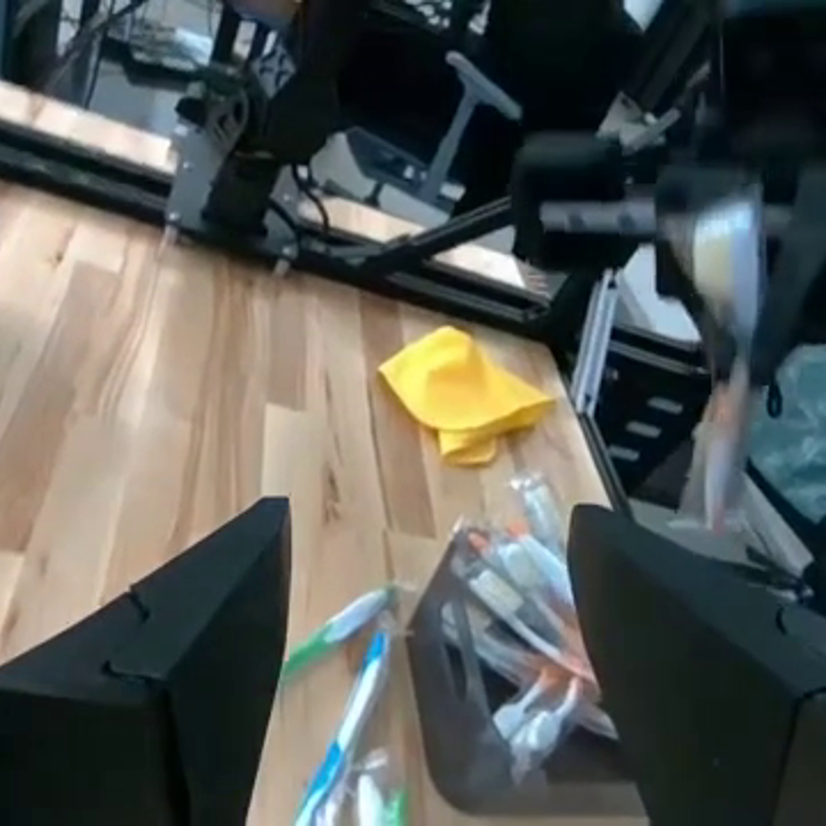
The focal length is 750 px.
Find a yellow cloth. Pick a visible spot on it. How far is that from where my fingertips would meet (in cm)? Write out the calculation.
Where the fingertips would meet: pixel (436, 549), depth: about 11.0 cm
Yellow cloth: pixel (466, 400), depth: about 64.6 cm
Ahead = object depth - fingertip depth = 64.6 - 11.0 = 53.6 cm
Right of the fingertips: about 7.6 cm
Down from the fingertips: about -3.6 cm
Distance = sqrt(ahead^2 + right^2 + down^2) = sqrt(53.6^2 + 7.6^2 + (-3.6)^2) = 54.3 cm
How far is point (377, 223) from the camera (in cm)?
87.3
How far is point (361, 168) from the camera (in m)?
2.273
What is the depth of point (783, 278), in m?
0.243
